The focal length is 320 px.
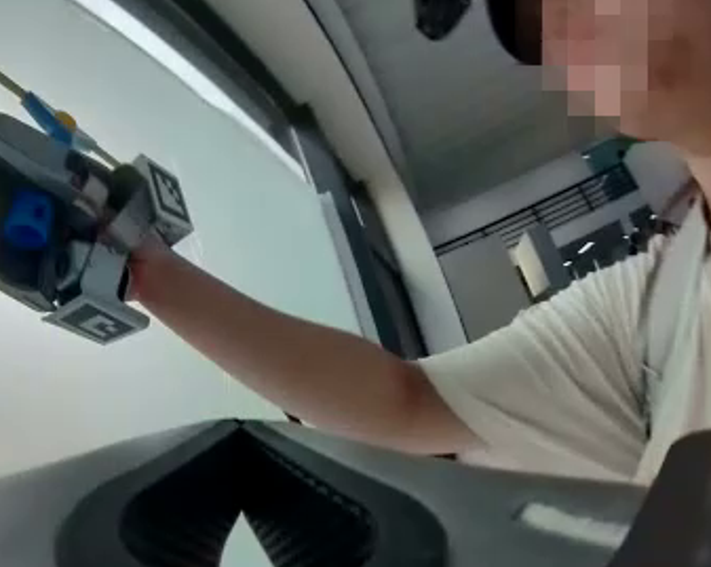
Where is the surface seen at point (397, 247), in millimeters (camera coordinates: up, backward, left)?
(231, -2161, -278)

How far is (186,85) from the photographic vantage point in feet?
1.876

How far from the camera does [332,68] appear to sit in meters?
1.303

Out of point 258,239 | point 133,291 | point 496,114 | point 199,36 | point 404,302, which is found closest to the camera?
point 133,291

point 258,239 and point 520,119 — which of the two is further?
point 520,119

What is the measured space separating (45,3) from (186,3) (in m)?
0.693

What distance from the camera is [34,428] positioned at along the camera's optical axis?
0.498 ft

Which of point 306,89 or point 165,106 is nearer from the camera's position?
point 165,106

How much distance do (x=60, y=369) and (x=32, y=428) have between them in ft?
0.188

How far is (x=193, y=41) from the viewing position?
0.829 metres

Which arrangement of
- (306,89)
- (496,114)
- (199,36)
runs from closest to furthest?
(199,36) < (306,89) < (496,114)

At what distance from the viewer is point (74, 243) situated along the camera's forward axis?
14.9cm

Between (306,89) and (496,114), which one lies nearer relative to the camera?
(306,89)

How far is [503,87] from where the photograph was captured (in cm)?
226.5

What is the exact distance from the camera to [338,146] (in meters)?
1.835

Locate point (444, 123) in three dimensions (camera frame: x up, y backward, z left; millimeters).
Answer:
(1223, -2442, -754)

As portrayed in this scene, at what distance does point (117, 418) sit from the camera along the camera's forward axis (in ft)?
0.751

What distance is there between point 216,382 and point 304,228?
0.665 m

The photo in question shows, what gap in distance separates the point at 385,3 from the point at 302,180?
3.586ft

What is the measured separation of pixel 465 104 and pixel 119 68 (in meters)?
2.510

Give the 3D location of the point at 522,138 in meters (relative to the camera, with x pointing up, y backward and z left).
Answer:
(1.372, -3.070, -1.731)

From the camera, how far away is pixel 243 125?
78.3 cm

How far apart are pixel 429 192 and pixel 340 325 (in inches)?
106.86
